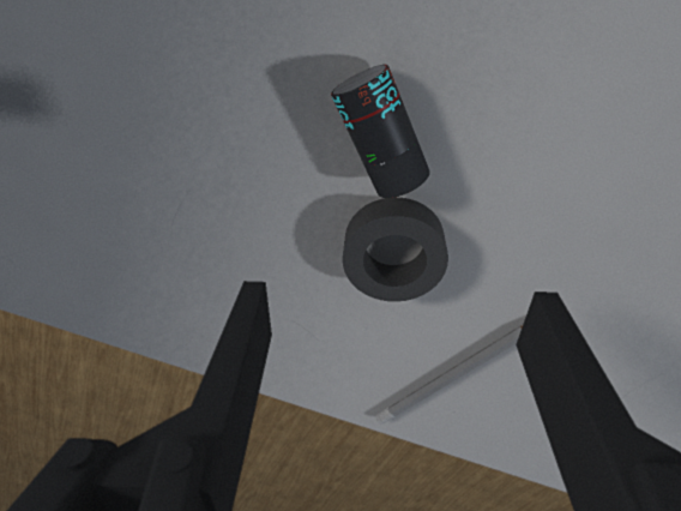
Question: what's the real distance the surface at column 74, row 196 to the battery at pixel column 381, row 131
(Unit: inches) Round it.
Answer: 7 inches

Question: What's the camera's distance to the battery at pixel column 381, row 131? (Unit: inches) Round it.
Answer: 7 inches

Question: The pencil at pixel column 451, row 376 to the surface at column 276, row 272, how far? (Unit: inches) Round it.
Answer: 5 inches

Question: Is the distance from the camera to the pencil at pixel column 451, row 376 smaller than the distance from the camera to the surface at column 559, row 110? Reply YES or NO.
Answer: NO

Question: What's the depth to the surface at column 528, row 232? (Unit: inches) Round it.
Answer: 9 inches

Question: how far is the surface at column 528, row 232 from the surface at column 371, row 379 in real life
(Unit: inches) Round it.
Answer: 6 inches

Question: Measure how far the surface at column 559, row 110 and the surface at column 380, row 36 are from each other. (Unit: inches) Round it.
Answer: 3 inches

Question: camera to the surface at column 371, row 379 distance pls
(Unit: inches) Round it.
Answer: 12 inches

